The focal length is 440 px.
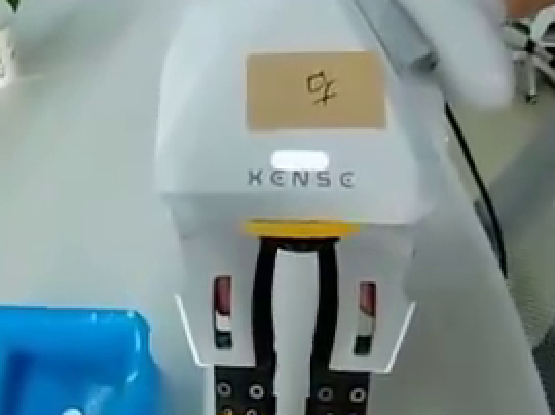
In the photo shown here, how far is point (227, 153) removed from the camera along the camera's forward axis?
8.3 cm

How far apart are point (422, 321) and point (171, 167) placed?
226mm

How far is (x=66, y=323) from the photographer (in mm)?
207

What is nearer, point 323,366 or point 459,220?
point 323,366

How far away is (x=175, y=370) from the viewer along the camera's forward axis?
0.788 feet

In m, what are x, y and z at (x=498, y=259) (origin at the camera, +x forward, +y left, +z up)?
(0.300, -0.168, -0.038)

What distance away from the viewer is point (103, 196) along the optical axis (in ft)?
1.116

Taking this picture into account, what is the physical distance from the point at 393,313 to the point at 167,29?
555 millimetres

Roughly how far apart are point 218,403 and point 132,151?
284 mm

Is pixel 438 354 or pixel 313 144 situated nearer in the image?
pixel 313 144

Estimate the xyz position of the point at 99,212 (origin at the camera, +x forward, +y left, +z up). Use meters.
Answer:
(0.328, 0.142, -0.003)

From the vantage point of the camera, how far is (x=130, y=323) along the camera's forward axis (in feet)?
0.674

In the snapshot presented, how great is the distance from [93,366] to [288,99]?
0.728 feet

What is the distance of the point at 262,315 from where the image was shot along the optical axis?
154 millimetres

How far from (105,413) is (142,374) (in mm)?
46

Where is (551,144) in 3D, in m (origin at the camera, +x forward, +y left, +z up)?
(0.278, -0.205, 0.050)

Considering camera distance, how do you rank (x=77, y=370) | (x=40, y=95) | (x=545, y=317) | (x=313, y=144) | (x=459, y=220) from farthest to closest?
(x=40, y=95)
(x=459, y=220)
(x=545, y=317)
(x=77, y=370)
(x=313, y=144)

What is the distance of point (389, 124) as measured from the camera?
80 mm

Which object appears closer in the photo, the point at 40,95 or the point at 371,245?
the point at 371,245

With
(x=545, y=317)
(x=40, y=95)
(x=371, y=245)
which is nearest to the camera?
(x=371, y=245)

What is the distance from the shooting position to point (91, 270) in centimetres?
29.0

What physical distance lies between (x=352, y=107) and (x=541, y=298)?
0.910ft

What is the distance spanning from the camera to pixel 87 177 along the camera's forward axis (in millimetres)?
357
